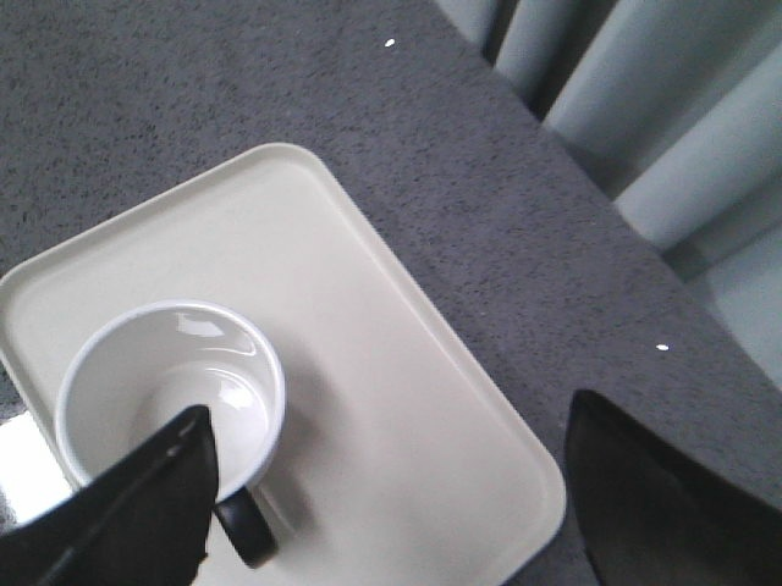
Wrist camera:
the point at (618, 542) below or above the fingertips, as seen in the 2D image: Below
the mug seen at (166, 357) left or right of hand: Left
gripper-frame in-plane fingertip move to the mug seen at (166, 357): Left by 11.8 cm / down by 7.7 cm
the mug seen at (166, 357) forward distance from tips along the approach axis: 18.4 cm
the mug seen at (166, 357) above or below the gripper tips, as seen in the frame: Above
